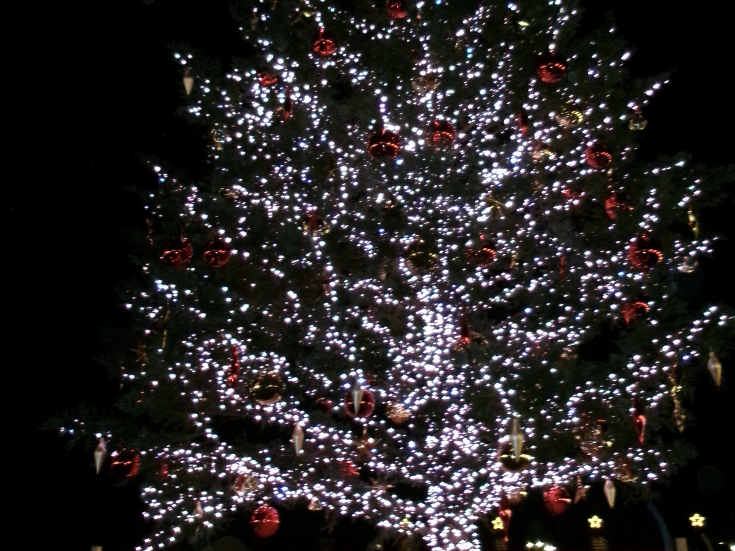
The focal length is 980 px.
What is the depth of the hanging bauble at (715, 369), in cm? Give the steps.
Opposite edges: (710, 350), (718, 387)
True size: about 33.8 cm
Size in the image = sqrt((718 - 710)^2 + (387 - 350)^2) = 38 px
Distance = focal length * true size / size in the image = 980 * 33.8 / 38 = 871.7 cm
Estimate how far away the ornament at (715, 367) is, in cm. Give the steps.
Opposite edges: (710, 350), (717, 388)
True size: about 33.9 cm
Size in the image = sqrt((717 - 710)^2 + (388 - 350)^2) = 39 px
Distance = focal length * true size / size in the image = 980 * 33.9 / 39 = 851.8 cm
